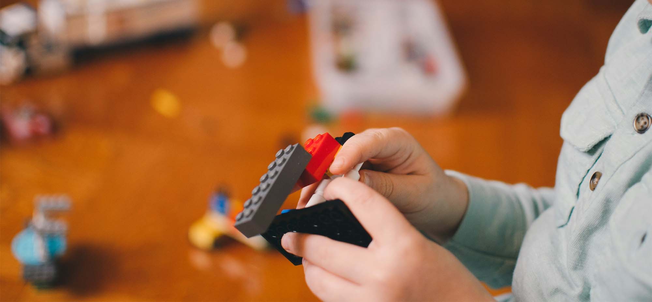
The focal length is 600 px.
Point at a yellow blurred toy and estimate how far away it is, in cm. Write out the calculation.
Location: (221, 224)
Edges: (195, 221), (266, 240)
Size in pixels = √((266 − 195)² + (240 − 221)²) = 73 px
Actual size ≈ 5.7 cm
Distance from the camera = focal length × actual size ÷ size in pixels = 600 × 5.7 ÷ 73 = 46.8 cm
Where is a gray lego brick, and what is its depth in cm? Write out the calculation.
Location: (272, 190)
Edges: (243, 233), (302, 146)
Size in pixels = √((302 − 243)² + (233 − 146)²) = 105 px
Actual size ≈ 4.4 cm
Distance from the camera = focal length × actual size ÷ size in pixels = 600 × 4.4 ÷ 105 = 25.1 cm
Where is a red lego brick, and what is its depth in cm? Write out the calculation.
Location: (318, 158)
Edges: (302, 187), (330, 135)
Size in pixels = √((330 − 302)² + (187 − 135)²) = 59 px
Actual size ≈ 2.7 cm
Distance from the camera = focal length × actual size ÷ size in pixels = 600 × 2.7 ÷ 59 = 27.5 cm
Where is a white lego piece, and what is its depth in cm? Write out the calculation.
Location: (326, 181)
Edges: (305, 203), (362, 165)
Size in pixels = √((362 − 305)² + (203 − 165)²) = 69 px
Actual size ≈ 3.0 cm
Distance from the camera = focal length × actual size ÷ size in pixels = 600 × 3.0 ÷ 69 = 26.1 cm
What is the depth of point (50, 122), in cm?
53.8
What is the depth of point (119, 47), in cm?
63.3
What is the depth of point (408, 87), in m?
0.617
